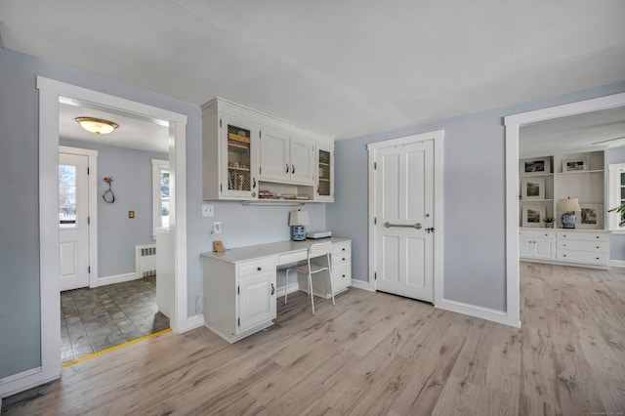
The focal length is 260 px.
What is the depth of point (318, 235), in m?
3.88
